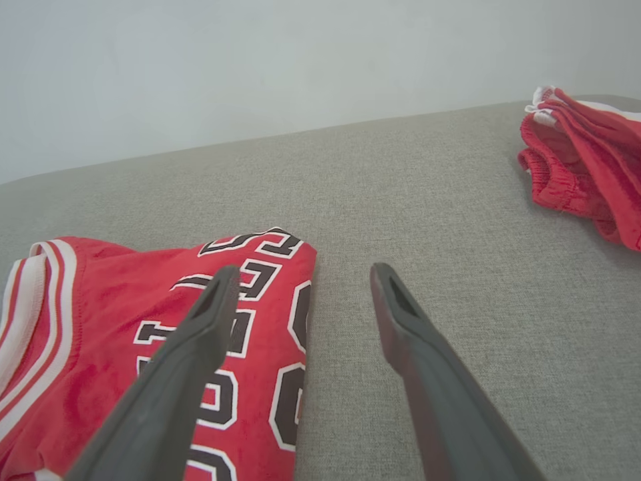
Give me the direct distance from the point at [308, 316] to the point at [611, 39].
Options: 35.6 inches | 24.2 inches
24.2 inches

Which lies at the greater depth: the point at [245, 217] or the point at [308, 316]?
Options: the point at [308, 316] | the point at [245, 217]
the point at [245, 217]

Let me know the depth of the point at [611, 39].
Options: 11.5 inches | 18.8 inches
18.8 inches

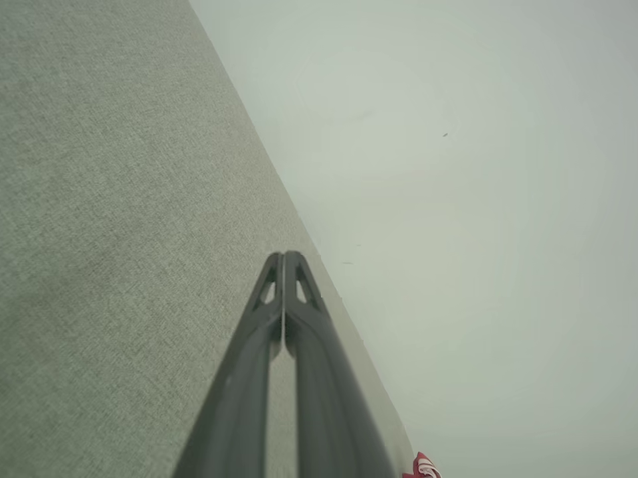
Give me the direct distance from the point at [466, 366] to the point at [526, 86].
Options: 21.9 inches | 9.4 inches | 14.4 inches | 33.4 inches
21.9 inches

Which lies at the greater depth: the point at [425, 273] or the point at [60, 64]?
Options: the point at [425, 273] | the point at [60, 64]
the point at [425, 273]

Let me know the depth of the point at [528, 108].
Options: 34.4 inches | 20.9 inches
20.9 inches

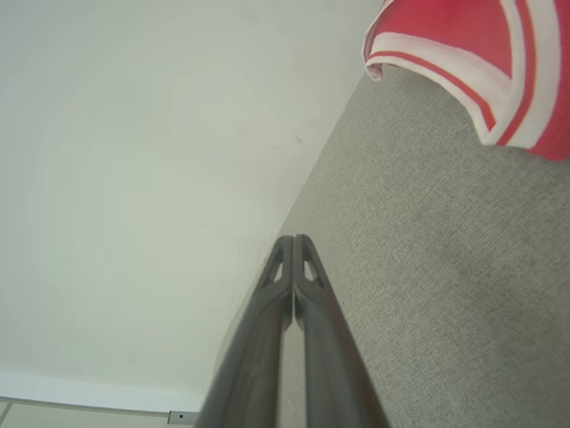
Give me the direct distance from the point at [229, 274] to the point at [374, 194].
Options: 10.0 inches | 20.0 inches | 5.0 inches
20.0 inches

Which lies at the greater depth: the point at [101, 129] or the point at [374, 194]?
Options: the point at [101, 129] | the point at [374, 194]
the point at [101, 129]

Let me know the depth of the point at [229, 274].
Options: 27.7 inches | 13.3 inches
27.7 inches

